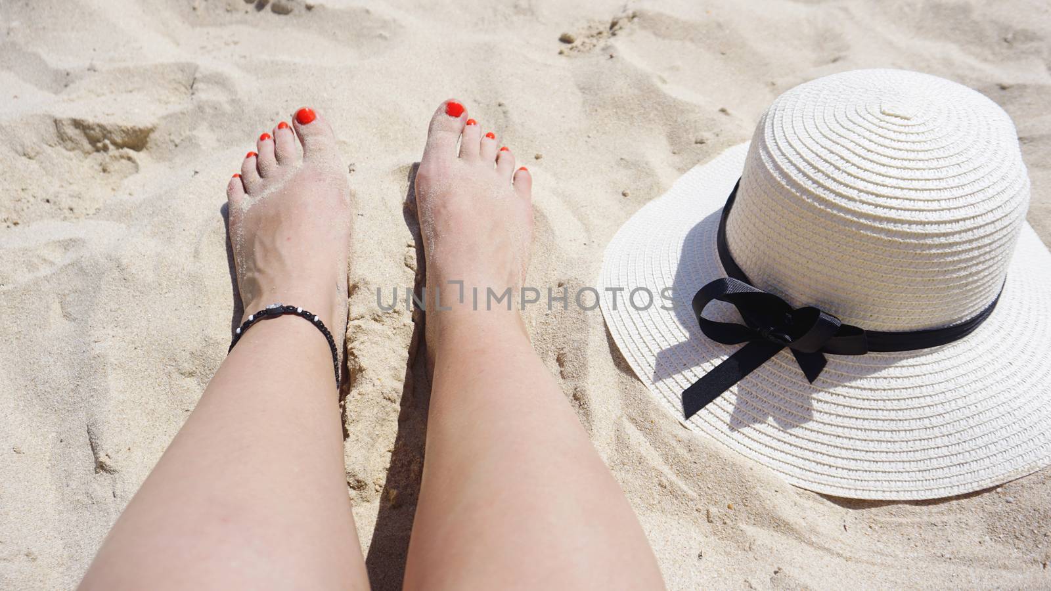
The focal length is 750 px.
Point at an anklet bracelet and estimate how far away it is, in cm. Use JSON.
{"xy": [289, 310], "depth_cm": 54.9}
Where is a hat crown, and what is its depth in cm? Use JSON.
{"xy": [882, 200], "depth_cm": 43.7}
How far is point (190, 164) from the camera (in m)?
0.726
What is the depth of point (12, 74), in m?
0.788
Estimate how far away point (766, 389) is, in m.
0.517
